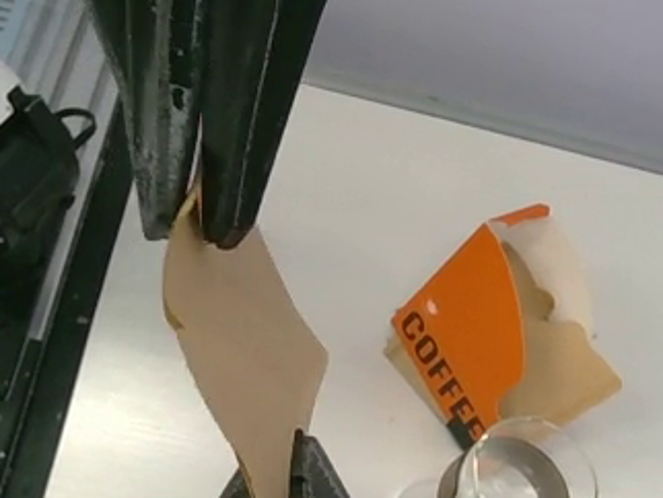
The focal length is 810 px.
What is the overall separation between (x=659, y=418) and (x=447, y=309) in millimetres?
214

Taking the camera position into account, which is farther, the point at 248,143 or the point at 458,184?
the point at 458,184

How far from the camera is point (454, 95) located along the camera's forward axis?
0.805 m

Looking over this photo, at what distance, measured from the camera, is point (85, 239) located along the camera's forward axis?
59.1 centimetres

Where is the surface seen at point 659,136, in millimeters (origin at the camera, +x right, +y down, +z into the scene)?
(324, -109, 822)

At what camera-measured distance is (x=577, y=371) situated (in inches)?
20.64

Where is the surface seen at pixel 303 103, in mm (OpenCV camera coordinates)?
(-24, -122, 709)

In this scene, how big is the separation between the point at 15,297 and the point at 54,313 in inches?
1.14

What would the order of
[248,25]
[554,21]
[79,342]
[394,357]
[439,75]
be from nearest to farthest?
[248,25]
[79,342]
[394,357]
[554,21]
[439,75]

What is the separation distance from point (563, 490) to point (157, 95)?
15.56 inches

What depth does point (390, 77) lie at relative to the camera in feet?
2.604

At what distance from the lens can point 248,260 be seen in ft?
0.526

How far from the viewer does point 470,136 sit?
2.413ft

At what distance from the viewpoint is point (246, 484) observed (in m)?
0.112

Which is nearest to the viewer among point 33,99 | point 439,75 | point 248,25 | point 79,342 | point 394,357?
point 248,25

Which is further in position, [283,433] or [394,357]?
[394,357]

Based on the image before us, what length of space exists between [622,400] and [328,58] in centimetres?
40.5

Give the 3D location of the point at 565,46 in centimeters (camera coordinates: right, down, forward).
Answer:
(20.8, -17.9, 74.9)

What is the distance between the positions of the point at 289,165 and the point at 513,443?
0.310 m

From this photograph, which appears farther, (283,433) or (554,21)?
(554,21)

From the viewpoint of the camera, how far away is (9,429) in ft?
1.627

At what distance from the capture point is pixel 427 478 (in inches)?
21.53

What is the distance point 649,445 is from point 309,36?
0.565 meters
